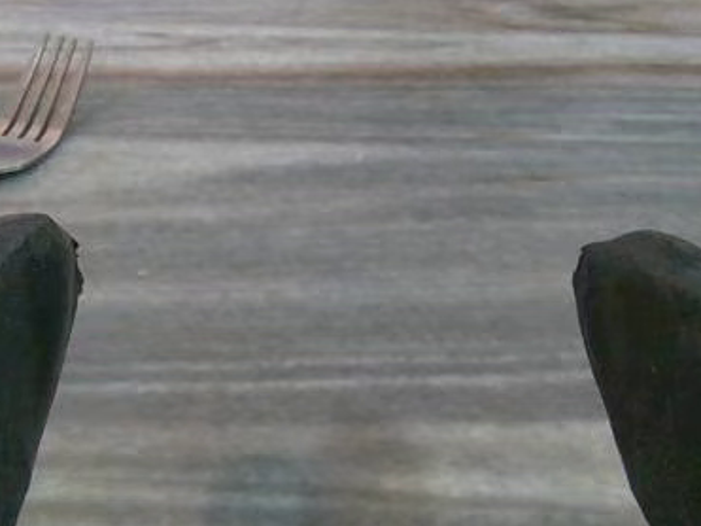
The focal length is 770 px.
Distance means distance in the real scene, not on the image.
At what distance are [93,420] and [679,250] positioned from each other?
0.108m

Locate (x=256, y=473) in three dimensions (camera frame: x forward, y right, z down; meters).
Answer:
(0.141, -0.018, 0.039)

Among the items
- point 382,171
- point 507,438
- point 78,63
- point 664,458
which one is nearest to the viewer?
point 664,458

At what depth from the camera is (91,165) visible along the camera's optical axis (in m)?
0.207

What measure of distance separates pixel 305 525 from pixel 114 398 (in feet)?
0.152

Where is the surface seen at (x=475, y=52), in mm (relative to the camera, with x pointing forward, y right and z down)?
(264, 42, -72)

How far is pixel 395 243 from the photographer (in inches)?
7.48

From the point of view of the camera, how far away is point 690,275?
8.7 centimetres

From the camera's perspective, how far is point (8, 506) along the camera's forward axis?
7.5 centimetres

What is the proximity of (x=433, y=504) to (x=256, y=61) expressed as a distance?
16.6cm

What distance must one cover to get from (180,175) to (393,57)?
0.093 meters

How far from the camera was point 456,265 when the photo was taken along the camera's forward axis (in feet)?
0.607

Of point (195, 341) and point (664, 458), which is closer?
point (664, 458)

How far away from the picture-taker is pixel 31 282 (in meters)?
0.082

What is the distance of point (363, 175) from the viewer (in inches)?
8.25

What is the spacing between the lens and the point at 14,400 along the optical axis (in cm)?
7.6

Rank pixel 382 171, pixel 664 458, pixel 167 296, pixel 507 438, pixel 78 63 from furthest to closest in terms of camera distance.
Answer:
pixel 78 63 > pixel 382 171 > pixel 167 296 > pixel 507 438 > pixel 664 458

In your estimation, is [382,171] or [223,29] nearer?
[382,171]

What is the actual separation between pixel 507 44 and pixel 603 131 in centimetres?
5.7

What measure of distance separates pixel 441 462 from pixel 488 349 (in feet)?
0.099

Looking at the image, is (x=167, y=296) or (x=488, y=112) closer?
(x=167, y=296)

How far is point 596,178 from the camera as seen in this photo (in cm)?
21.3

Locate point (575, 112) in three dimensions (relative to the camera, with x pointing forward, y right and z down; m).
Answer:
(0.238, 0.067, -0.046)
